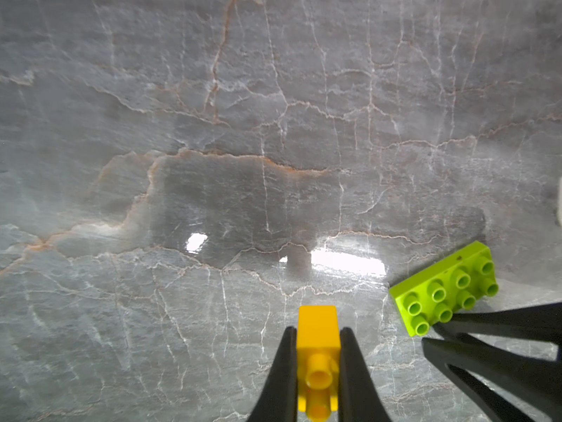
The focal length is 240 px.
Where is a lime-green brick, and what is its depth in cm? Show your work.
Pixel: (446, 287)
Opposite edges: (401, 314), (493, 264)
Apparent size = √((493 - 401)² + (314 - 264)²) = 105 px
Physical size ≈ 6.4 cm
Distance from the camera = focal length × physical size / apparent size = 240 × 6.4 / 105 = 14.6 cm
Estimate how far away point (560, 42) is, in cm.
12.3
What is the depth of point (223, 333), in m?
0.136
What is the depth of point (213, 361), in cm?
14.0
